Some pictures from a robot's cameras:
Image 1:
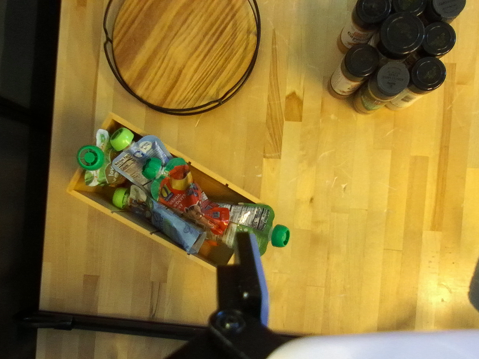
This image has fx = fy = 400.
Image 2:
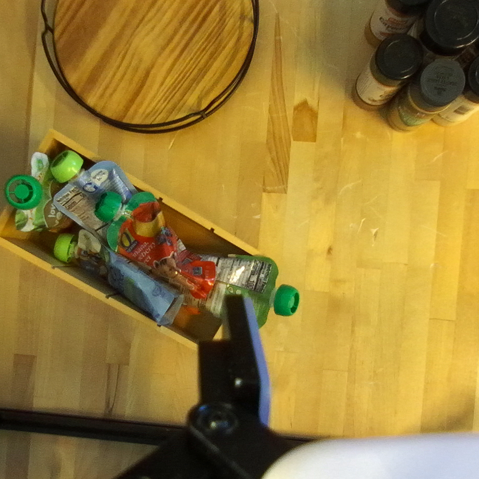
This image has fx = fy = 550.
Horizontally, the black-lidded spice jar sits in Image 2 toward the right.
